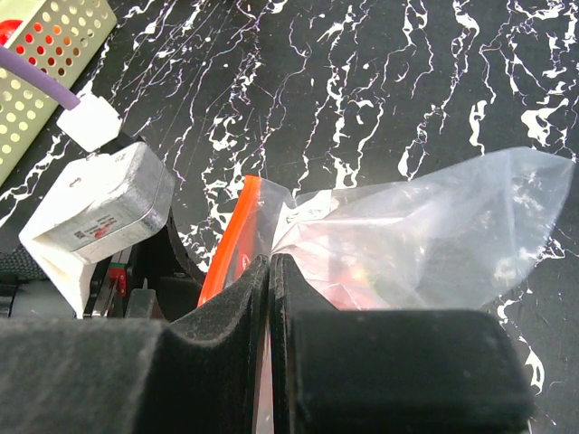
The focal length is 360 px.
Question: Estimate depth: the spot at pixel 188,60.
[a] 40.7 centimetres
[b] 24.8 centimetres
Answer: a

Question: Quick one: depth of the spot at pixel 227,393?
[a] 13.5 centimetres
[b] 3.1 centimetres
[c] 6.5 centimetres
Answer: c

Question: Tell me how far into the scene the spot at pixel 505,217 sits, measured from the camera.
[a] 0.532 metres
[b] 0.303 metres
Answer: b

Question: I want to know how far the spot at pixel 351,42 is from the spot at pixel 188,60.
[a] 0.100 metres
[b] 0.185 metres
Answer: b

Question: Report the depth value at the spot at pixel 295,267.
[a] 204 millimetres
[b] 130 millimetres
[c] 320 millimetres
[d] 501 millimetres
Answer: b

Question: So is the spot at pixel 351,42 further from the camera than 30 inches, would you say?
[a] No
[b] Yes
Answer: a

